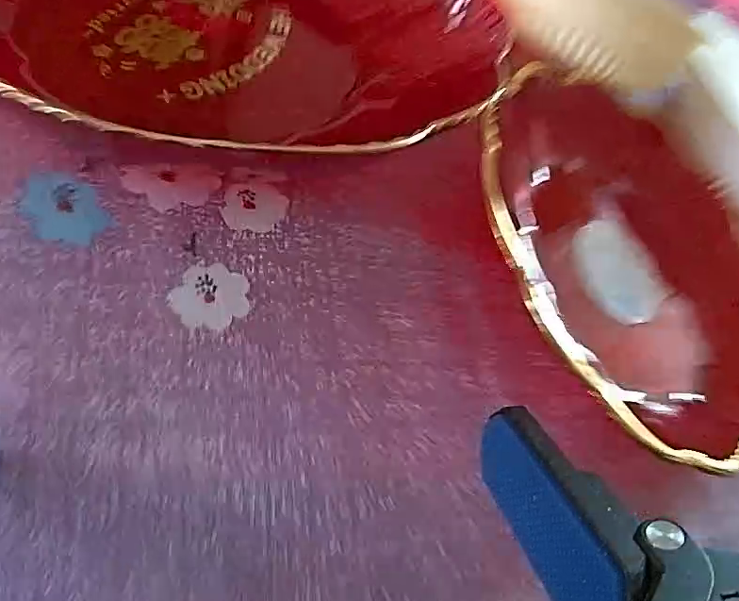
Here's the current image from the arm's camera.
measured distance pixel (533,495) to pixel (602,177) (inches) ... 6.9
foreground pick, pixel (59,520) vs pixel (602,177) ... pixel (59,520)
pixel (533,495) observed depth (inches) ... 3.8
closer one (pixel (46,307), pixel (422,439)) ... pixel (46,307)
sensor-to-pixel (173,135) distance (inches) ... 5.7
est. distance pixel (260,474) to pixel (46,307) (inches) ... 2.5
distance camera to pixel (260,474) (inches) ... 5.0
